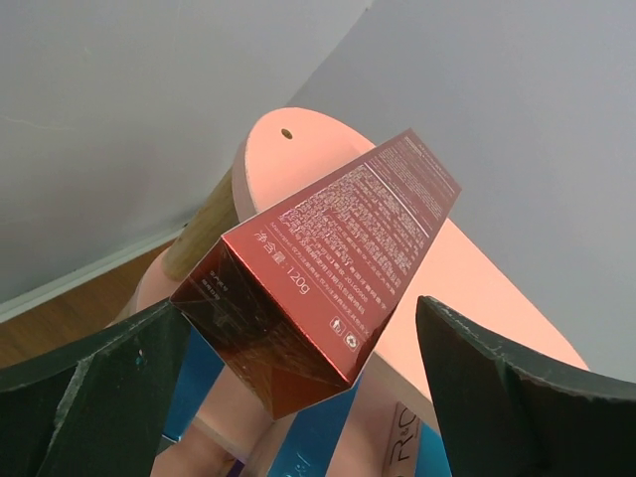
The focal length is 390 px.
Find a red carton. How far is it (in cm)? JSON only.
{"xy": [294, 295], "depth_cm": 11.5}
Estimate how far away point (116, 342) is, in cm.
9.5
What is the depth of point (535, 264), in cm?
49.6
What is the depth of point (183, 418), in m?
0.220
